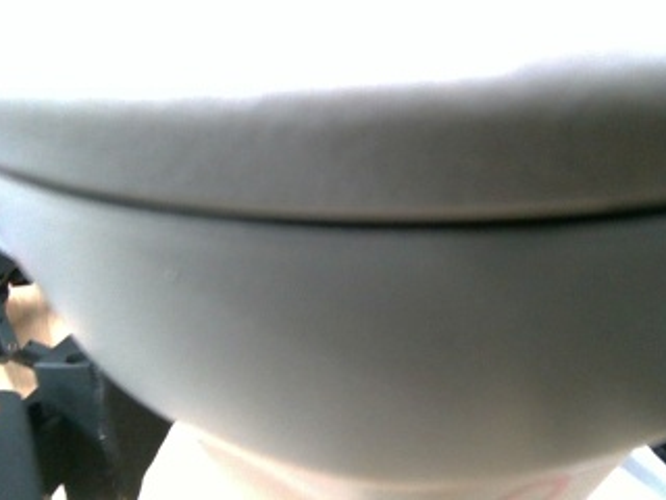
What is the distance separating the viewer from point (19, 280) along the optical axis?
0.401 m

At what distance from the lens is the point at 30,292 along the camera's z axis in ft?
1.470

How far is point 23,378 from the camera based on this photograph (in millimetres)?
379

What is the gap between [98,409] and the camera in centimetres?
7.6

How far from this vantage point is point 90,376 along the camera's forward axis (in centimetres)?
7.6
